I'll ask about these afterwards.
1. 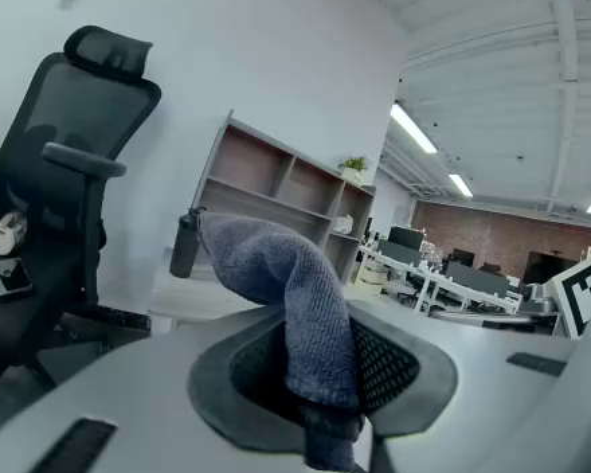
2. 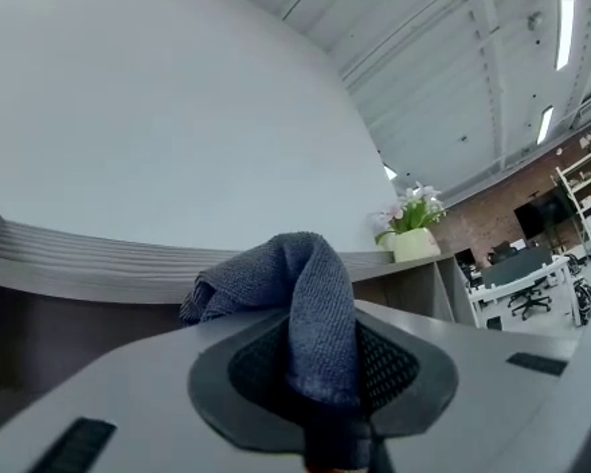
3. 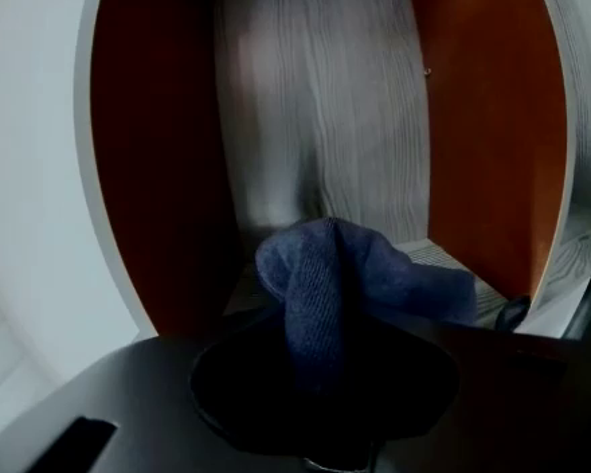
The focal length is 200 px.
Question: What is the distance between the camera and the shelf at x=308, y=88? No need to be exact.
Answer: 6 in

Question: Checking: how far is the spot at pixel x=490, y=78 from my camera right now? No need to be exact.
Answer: 3 in

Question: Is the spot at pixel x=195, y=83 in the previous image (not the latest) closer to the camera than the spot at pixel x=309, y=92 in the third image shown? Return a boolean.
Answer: False

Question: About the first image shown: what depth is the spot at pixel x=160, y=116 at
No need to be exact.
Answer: 24 in

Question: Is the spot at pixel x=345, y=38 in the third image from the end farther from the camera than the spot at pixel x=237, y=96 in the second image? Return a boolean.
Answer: True

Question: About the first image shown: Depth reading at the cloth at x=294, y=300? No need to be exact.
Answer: 4 in

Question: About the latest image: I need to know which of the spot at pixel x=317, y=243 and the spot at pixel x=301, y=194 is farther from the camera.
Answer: The spot at pixel x=301, y=194

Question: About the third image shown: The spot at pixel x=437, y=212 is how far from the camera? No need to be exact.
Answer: 7 in

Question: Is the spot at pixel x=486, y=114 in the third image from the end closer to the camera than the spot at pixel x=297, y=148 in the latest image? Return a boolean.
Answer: False

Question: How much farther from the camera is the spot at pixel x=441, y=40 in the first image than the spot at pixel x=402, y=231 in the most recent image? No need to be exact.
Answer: 32 in

